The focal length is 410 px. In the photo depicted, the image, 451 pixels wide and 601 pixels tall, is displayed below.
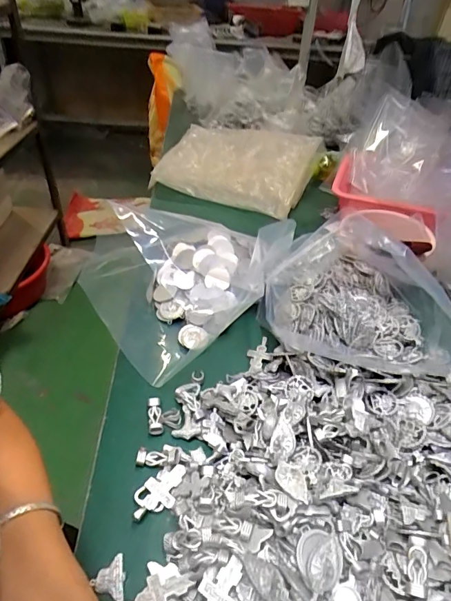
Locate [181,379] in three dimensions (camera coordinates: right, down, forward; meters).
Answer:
(-0.054, 0.097, 0.507)

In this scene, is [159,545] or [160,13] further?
[160,13]

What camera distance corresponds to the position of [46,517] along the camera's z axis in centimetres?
29.9

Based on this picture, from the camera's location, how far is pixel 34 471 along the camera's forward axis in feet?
1.089

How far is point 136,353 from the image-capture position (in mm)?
532

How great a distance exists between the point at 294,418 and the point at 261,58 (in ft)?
3.676

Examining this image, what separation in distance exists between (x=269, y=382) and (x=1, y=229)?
5.042ft

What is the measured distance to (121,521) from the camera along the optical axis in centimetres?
38.4

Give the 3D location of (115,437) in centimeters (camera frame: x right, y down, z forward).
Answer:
(-11.9, 14.9, 44.6)

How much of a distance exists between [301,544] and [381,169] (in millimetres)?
692

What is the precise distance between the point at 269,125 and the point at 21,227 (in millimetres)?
1137

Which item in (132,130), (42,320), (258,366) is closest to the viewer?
(258,366)

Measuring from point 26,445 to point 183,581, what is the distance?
0.173 meters

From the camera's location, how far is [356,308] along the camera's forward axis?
535 millimetres

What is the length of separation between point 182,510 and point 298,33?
1.837 meters

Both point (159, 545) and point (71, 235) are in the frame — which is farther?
point (71, 235)

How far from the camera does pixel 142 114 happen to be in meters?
2.635

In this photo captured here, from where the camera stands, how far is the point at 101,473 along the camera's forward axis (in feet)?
1.369

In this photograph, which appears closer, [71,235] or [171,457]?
[171,457]

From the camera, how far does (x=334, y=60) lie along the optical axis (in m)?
1.799

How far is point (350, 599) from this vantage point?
1.061 ft

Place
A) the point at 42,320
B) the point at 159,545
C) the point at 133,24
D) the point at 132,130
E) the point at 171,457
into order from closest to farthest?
the point at 159,545 → the point at 171,457 → the point at 42,320 → the point at 133,24 → the point at 132,130

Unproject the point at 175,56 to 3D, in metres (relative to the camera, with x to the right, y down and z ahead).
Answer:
(-0.163, -0.795, 1.342)
